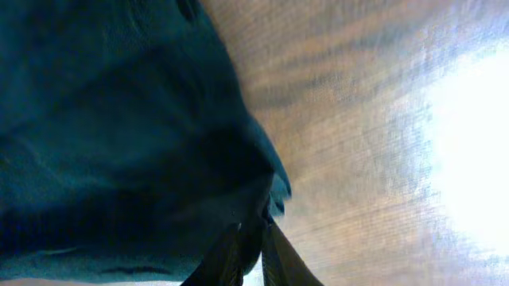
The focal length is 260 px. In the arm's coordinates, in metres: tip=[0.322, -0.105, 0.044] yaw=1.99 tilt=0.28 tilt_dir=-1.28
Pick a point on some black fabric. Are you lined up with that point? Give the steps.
Black fabric: pixel (140, 163)
Spot straight below the gripper: (278, 170)
Offset right in the image ≈ -0.087 m
Offset up in the image ≈ -0.006 m (as if seen from straight overhead; perspective puts the point's pixel above the landing spot)
Image right, in the arm's axes = (cos(yaw), sin(yaw)) = (cos(1.99), sin(1.99)) = (-0.407, 0.913)
Image up, in the arm's axes = (-sin(yaw), cos(yaw)) = (-0.913, -0.407)
Move = offset right × image right + offset up × image up = -0.087 × (-0.407, 0.913) + (-0.006) × (-0.913, -0.407) = (0.041, -0.077) m
Target = tip + move = (0.322, -0.105) + (0.041, -0.077) = (0.363, -0.182) m
Distance to move = √(0.041² + (-0.077)²) = 0.087 m
Lined up (within 0.02 m)? 0.087 ≥ 0.02, so no
